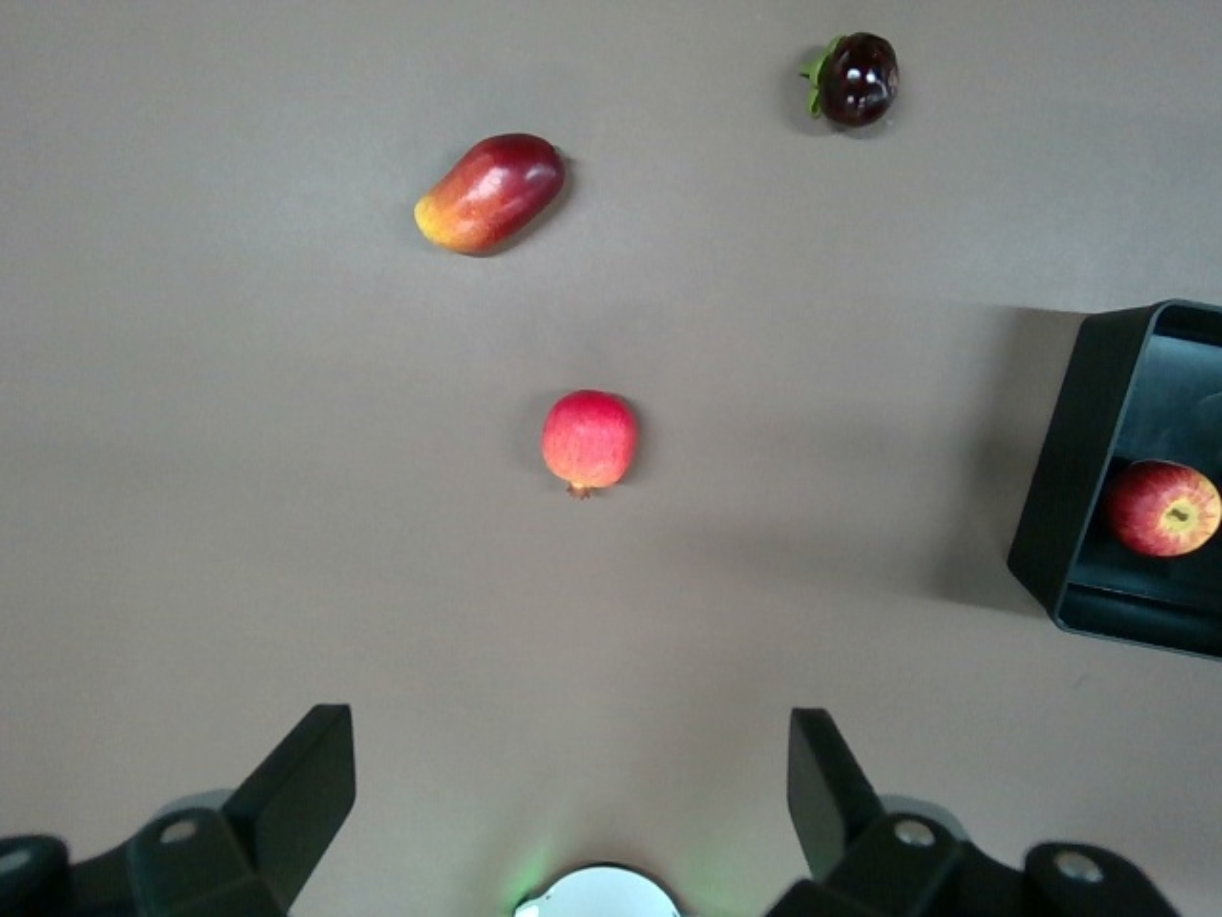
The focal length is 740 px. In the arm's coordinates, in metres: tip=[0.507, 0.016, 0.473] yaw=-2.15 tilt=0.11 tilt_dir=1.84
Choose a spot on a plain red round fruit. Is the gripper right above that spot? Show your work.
Plain red round fruit: pixel (592, 425)
Spot straight below the gripper: (647, 442)
Gap right in the picture ≈ -0.040 m
Gap up in the picture ≈ 0.023 m
Picture right, in the arm's axes = (cos(yaw), sin(yaw)) = (cos(-2.15), sin(-2.15)) = (-0.547, -0.837)
Picture up, in the arm's axes = (-sin(yaw), cos(yaw)) = (0.837, -0.547)
Move = gap right * picture right + gap up * picture up = -0.040 * (-0.547, -0.837) + 0.023 * (0.837, -0.547) = (0.041, 0.021) m
Goal = tip + move = (0.507, 0.016) + (0.041, 0.021) = (0.548, 0.037) m
Length of the move = sqrt(0.041^2 + 0.021^2) = 0.046 m
Lined up (within 0.02 m)? 0.046 >= 0.02, so no
